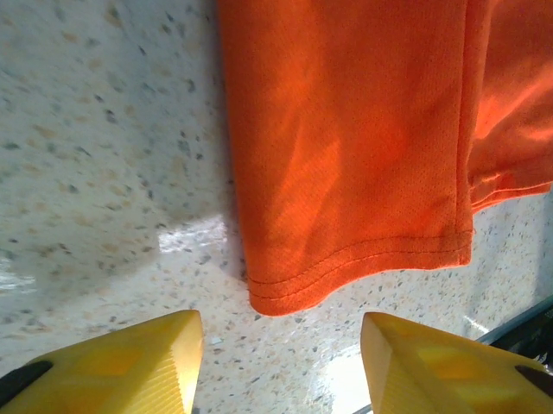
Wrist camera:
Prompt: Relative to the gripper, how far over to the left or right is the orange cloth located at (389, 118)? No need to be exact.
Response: Right 4 centimeters.

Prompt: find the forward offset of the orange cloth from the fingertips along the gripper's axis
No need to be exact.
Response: 6 centimeters.

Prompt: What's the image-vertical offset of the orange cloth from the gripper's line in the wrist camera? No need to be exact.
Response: Up 4 centimeters.

